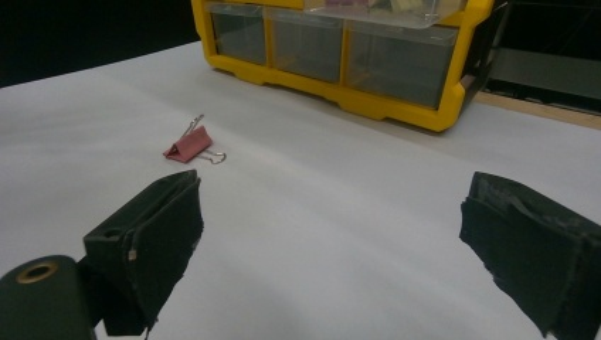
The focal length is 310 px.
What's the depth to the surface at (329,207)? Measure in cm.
About 24.3 cm.
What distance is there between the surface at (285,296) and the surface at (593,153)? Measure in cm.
About 32.2 cm.
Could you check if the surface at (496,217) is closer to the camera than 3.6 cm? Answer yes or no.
No.
